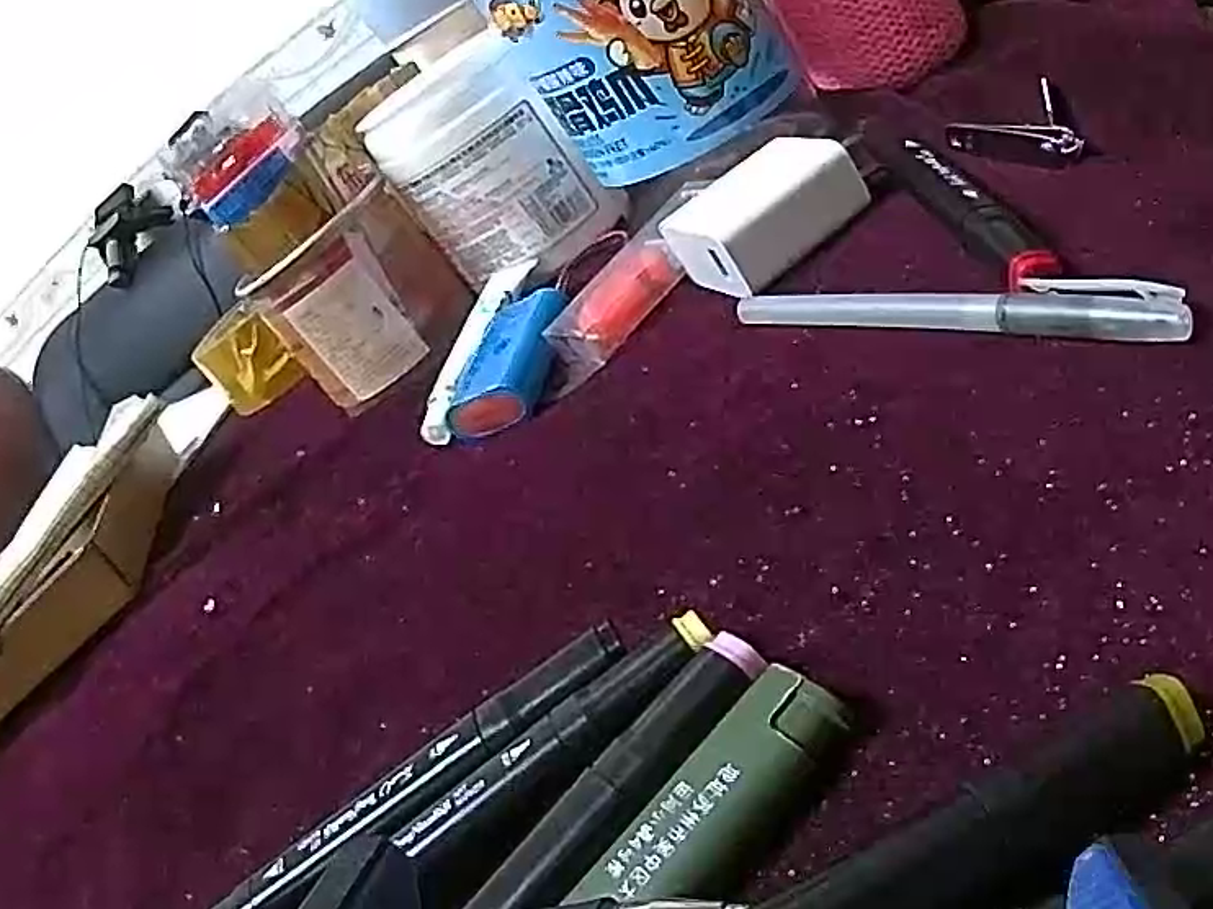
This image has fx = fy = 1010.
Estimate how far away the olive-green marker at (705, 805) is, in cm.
17.7
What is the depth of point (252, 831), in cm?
25.7
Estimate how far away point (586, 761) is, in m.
0.193
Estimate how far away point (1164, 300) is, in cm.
19.8
